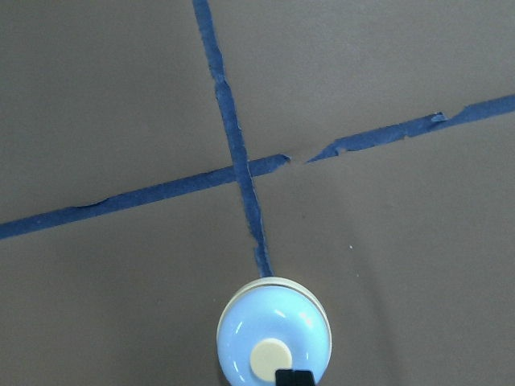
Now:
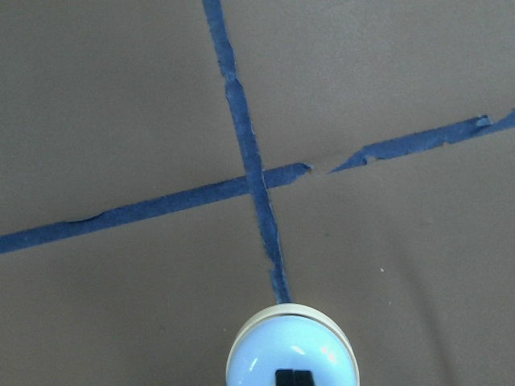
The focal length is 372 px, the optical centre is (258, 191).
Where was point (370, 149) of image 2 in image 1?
[341, 142]
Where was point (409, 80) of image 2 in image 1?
[375, 81]
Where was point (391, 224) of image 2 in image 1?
[359, 207]
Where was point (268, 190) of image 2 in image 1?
[252, 178]
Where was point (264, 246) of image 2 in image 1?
[249, 227]
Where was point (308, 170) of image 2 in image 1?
[287, 160]
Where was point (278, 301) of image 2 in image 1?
[261, 275]
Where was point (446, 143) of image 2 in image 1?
[406, 137]
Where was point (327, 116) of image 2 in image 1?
[304, 113]
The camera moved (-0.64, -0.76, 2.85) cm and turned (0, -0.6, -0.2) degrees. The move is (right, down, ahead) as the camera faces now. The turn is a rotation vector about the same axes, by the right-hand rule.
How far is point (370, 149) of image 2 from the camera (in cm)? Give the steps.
Match in image 1: (341, 142)
Lens distortion: small
With the camera's turn undone = (341, 142) rotated by (0, 0.6, 0.2) degrees = (345, 142)
Disparity in x = 345 - 370 = -25 px
Pixels from centre = 345 - 258 = 87 px
Depth = (focal length · move right - pixels from centre · move ahead) / disparity = (372 · (-0.64) - 87 · 2.85) / (-25) = (-238.08 - 247.95) / (-25) = -486.03 / (-25) = 19.4 cm
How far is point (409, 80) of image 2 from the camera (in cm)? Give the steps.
Match in image 1: (375, 81)
Lens distortion: small
With the camera's turn undone = (375, 81) rotated by (0, 0.6, 0.2) degrees = (380, 81)
Disparity in x = 380 - 409 = -29 px
Pixels from centre = 380 - 258 = 122 px
Depth = (focal length · move right - pixels from centre · move ahead) / disparity = (372 · (-0.64) - 122 · 2.85) / (-29) = (-238.08 - 347.7) / (-29) = -585.78 / (-29) = 20.2 cm
